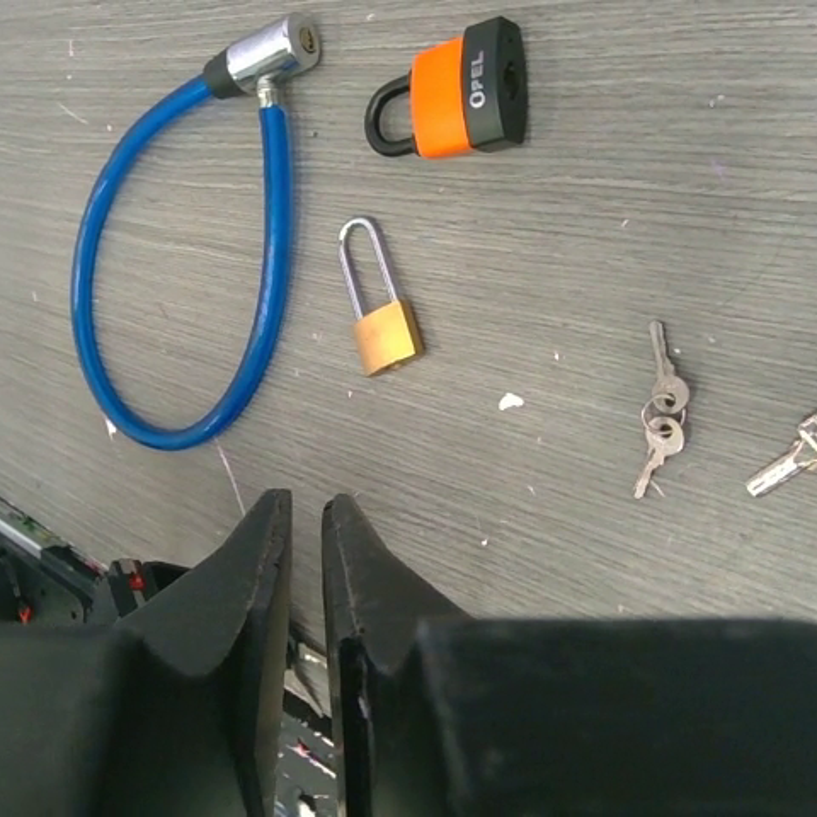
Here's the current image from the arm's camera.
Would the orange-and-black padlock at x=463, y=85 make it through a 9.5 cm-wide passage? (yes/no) Yes.
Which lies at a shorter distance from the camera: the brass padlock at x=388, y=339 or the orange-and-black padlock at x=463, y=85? orange-and-black padlock
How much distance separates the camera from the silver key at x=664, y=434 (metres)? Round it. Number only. 0.27
